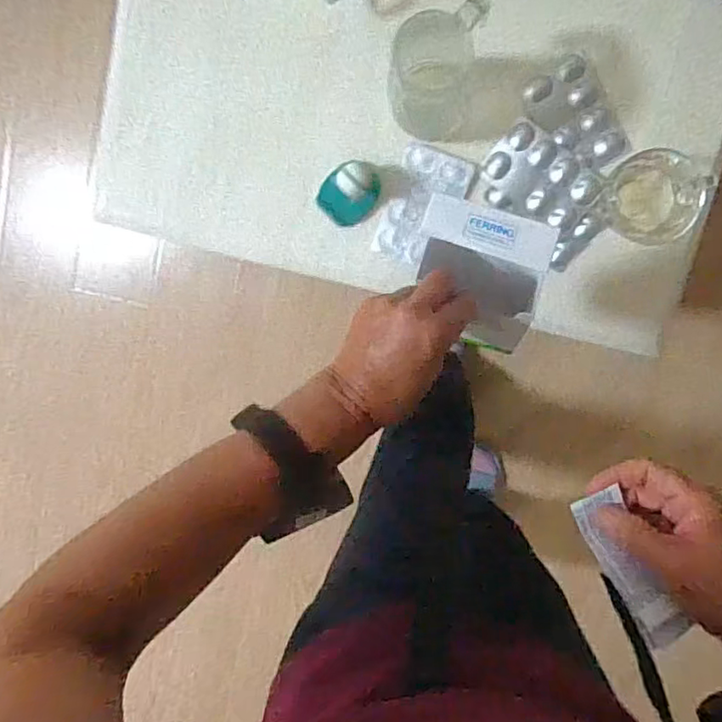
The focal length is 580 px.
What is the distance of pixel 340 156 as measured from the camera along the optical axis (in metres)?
0.74

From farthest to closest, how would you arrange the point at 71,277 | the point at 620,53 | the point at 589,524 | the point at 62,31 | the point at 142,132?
the point at 71,277 > the point at 62,31 > the point at 142,132 > the point at 620,53 > the point at 589,524

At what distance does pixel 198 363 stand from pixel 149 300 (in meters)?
0.17

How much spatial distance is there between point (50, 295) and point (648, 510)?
134.1cm

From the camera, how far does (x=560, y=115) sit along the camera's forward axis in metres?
0.69

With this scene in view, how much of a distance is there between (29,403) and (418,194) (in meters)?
1.13

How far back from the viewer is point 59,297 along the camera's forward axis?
1.37 meters

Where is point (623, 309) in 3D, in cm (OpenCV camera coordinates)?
(34.8, -6.8, 73.8)

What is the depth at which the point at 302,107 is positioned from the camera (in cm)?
73.1

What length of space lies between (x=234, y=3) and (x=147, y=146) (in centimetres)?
21.1

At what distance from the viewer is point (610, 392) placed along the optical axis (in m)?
1.29

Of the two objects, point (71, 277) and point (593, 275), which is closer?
point (593, 275)

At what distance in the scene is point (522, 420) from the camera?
128.0cm

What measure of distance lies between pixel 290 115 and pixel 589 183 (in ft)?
1.28

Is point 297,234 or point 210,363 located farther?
point 210,363

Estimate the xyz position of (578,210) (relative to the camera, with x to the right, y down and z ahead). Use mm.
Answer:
(279, -193, 712)

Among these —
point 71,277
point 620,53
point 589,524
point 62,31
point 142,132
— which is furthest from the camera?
point 71,277

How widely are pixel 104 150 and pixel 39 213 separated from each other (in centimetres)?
67.8

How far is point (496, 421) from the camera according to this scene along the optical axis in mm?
1276

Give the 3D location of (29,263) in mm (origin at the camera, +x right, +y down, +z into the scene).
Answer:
(-731, -220, 1343)

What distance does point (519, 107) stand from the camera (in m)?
0.69

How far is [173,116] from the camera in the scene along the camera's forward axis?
2.480ft
